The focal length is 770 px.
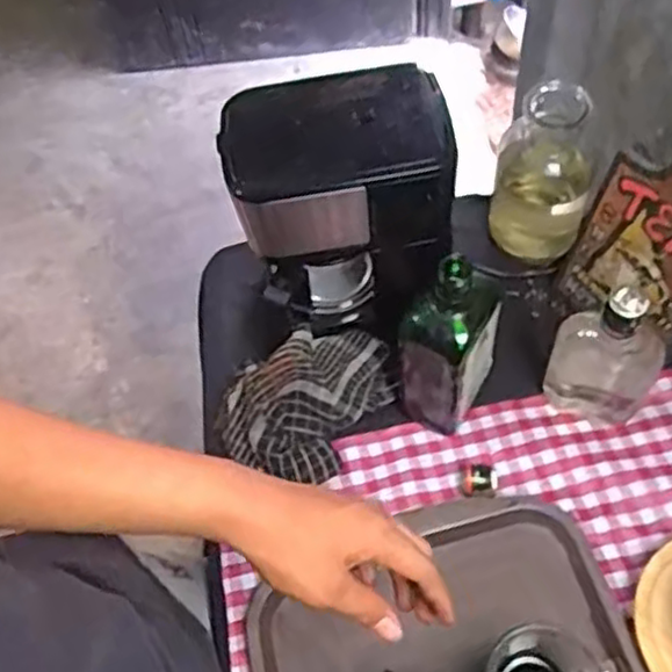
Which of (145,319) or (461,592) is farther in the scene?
(145,319)

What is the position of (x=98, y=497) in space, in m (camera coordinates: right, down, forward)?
(-0.127, 0.085, 0.423)

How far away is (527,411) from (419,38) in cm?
185.8

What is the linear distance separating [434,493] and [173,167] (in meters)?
1.555

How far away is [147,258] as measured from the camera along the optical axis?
1931 millimetres

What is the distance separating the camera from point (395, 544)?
0.479m

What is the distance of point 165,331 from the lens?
1.798m

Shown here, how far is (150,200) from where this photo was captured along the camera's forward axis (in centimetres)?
202.5

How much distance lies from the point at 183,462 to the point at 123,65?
221.2cm

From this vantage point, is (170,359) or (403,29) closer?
(170,359)

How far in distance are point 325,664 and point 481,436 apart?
0.251 metres

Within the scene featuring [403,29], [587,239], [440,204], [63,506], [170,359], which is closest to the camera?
[63,506]

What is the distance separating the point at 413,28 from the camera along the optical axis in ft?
7.550

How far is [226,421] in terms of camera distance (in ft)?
2.506

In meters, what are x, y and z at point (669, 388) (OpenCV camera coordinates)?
(0.338, 0.052, 0.779)

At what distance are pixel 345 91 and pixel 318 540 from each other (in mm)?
395

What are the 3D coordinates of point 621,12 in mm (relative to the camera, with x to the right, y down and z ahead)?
(299, -339, 770)

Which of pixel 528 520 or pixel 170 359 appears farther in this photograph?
pixel 170 359

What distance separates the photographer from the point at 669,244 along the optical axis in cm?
68.8

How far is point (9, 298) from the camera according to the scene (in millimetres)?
1791

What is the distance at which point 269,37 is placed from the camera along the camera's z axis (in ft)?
7.441

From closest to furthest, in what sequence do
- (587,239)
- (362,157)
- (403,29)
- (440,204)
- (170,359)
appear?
(362,157)
(440,204)
(587,239)
(170,359)
(403,29)

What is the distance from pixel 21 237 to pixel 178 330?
1.795ft
